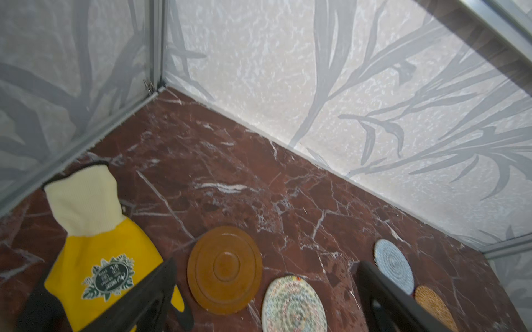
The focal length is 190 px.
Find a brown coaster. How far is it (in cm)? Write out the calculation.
Position in the image: (224, 269)
Edge pixels: (187, 270), (261, 270)
Apparent size = 261 − 187 = 74 px
Actual size ≈ 10.6 cm
Depth = focal length × actual size / apparent size = 190 × 10.6 / 74 = 27.2 cm
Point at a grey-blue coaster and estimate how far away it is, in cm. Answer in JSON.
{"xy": [390, 259], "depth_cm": 42.6}
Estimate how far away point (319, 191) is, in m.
0.467
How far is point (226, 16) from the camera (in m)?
0.378
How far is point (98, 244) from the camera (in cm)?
20.8
